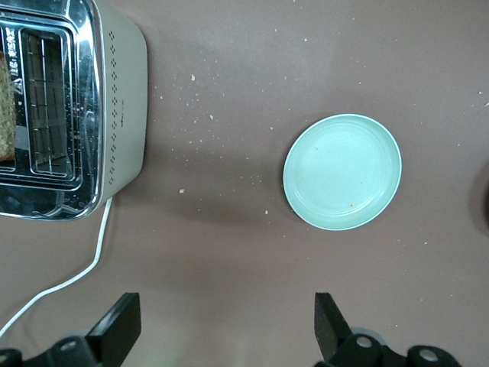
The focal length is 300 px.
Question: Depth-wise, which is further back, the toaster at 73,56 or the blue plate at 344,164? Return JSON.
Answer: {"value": "blue plate"}

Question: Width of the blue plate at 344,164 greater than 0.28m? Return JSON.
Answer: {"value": false}

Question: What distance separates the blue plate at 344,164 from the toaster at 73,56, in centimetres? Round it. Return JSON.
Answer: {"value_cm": 41}

